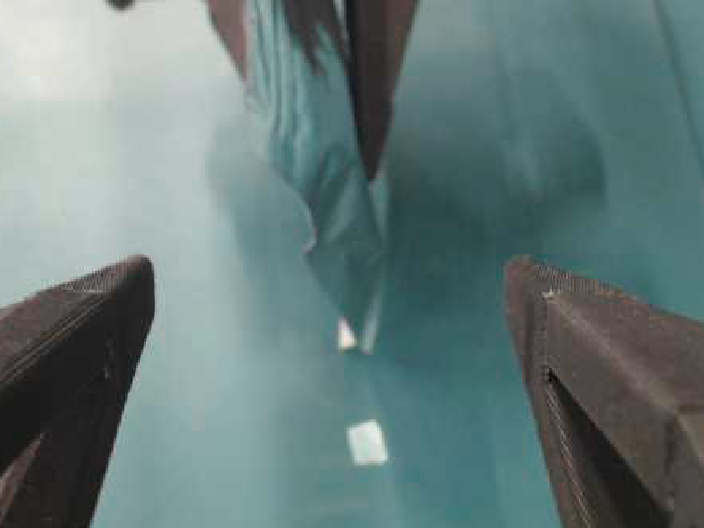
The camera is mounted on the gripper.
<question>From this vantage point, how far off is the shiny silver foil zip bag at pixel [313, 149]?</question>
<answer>That's 27.3 cm.</answer>
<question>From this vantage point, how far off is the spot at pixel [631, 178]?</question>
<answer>That's 42.5 cm.</answer>
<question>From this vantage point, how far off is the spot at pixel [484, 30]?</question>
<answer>That's 45.4 cm.</answer>
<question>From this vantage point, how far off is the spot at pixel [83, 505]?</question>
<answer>That's 12.8 cm.</answer>
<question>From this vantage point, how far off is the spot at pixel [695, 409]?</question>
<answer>That's 9.2 cm.</answer>
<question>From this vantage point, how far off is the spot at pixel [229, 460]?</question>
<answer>That's 38.2 cm.</answer>
